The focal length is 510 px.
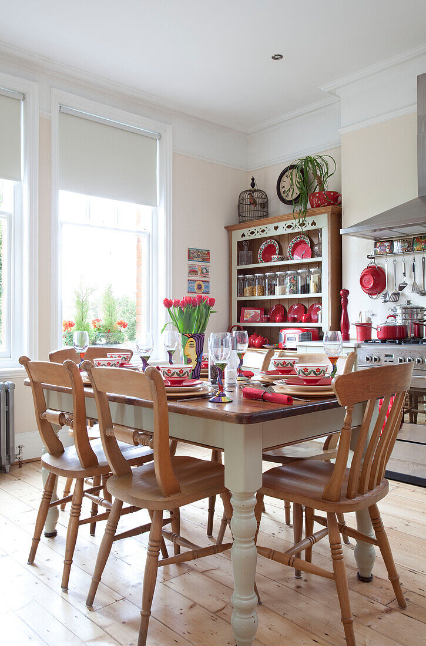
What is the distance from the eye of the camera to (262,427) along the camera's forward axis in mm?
1479

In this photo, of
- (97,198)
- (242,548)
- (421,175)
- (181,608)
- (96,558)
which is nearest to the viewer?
(242,548)

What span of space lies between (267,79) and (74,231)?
77.8 inches

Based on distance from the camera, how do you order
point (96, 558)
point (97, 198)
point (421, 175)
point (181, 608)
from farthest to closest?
point (97, 198), point (421, 175), point (96, 558), point (181, 608)

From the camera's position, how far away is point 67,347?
4051 mm

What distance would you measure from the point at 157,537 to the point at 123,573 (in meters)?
0.63

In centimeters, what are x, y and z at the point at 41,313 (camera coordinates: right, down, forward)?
(-128, -7, 381)

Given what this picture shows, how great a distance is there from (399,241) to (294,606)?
2838 millimetres

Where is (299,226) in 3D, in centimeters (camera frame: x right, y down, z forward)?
(75, -83, 441)

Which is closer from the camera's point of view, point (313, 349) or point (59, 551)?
point (59, 551)

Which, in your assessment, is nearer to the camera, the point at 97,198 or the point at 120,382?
the point at 120,382

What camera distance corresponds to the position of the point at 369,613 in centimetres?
175

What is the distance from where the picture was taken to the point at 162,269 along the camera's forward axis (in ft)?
15.0

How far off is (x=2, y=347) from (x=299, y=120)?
3.29 m

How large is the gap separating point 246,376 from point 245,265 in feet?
9.54

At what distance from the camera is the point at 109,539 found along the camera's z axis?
176 cm

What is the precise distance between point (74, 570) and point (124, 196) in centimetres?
308

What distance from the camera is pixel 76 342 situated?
2.41 meters

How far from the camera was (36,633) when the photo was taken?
1.64m

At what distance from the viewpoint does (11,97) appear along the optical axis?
3678 mm

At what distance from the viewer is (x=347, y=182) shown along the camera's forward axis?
414 centimetres

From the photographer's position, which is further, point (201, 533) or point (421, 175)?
point (421, 175)

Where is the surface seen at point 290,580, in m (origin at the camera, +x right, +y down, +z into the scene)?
(0.30, 1.01, 2.00)
